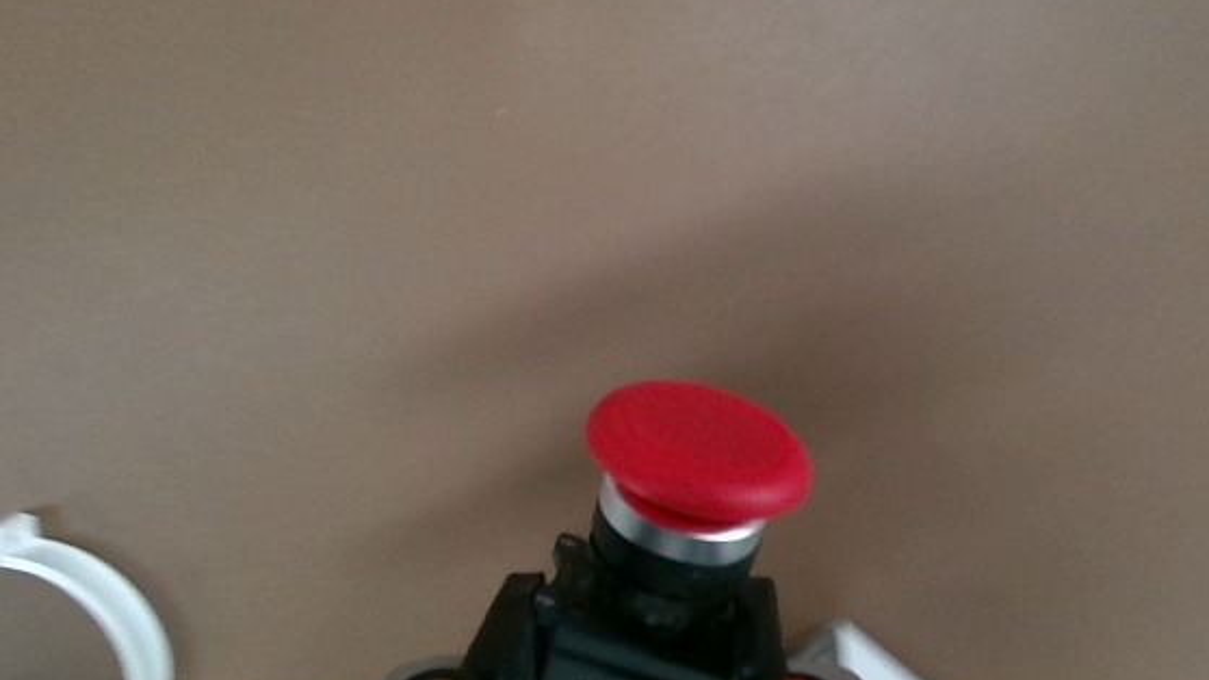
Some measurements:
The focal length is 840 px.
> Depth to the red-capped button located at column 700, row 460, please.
Looks like 5 inches.
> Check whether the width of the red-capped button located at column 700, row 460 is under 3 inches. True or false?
true
